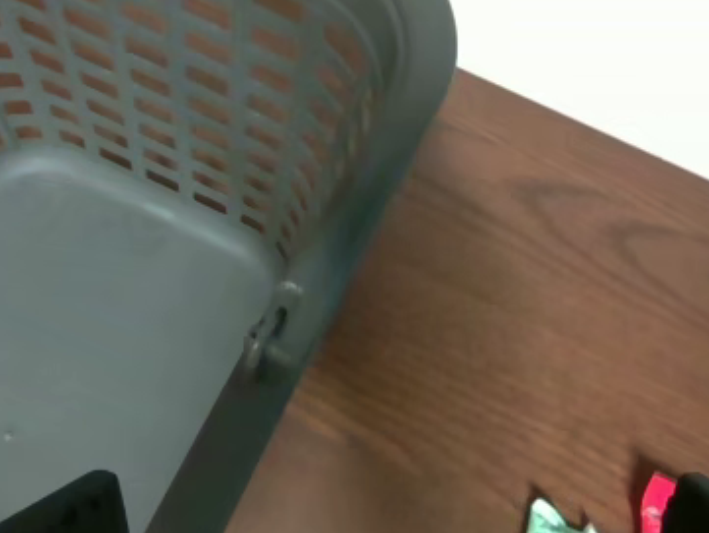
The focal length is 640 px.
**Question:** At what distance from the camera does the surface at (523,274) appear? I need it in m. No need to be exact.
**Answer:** ~0.51 m.

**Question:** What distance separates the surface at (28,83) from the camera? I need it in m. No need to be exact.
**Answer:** ~0.42 m.

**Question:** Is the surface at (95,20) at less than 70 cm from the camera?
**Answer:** Yes.

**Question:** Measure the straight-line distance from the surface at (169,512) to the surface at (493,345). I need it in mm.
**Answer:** ~354 mm.

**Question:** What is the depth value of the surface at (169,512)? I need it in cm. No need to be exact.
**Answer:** ~16 cm.

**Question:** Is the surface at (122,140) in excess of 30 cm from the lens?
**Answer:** Yes.

